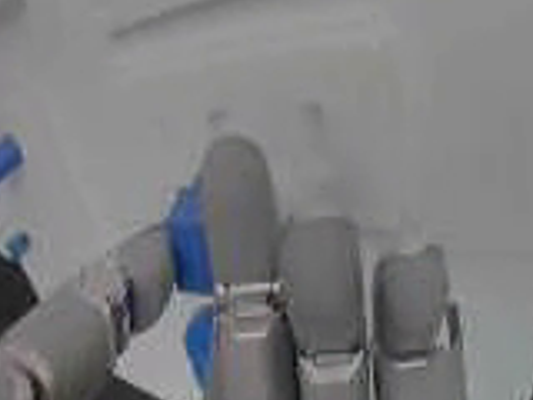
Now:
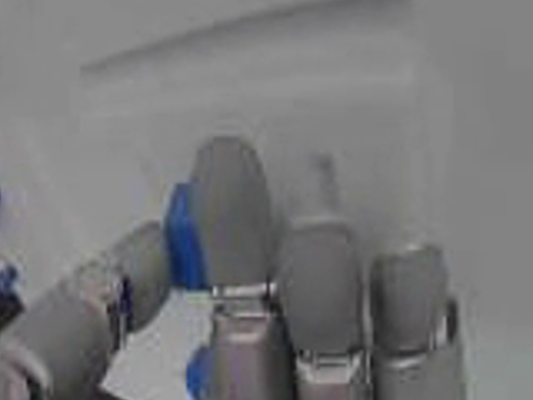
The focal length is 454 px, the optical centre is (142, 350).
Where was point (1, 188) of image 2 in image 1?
[23, 149]
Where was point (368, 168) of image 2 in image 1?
[349, 117]
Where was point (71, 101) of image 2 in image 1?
[96, 66]
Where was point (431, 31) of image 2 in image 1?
[401, 2]
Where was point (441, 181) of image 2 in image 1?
[412, 134]
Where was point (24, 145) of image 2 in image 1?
[49, 107]
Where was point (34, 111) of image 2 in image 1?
[61, 76]
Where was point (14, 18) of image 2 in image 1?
out of view
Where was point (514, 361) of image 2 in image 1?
[483, 309]
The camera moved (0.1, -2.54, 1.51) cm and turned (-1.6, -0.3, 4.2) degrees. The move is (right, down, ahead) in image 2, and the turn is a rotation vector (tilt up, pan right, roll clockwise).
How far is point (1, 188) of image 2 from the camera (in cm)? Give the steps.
In image 1: (23, 149)
Lens distortion: too large to triangulate
Depth ~ 23.0 cm
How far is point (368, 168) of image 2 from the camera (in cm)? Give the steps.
In image 1: (349, 117)
Lens distortion: too large to triangulate
Depth ~ 9.9 cm
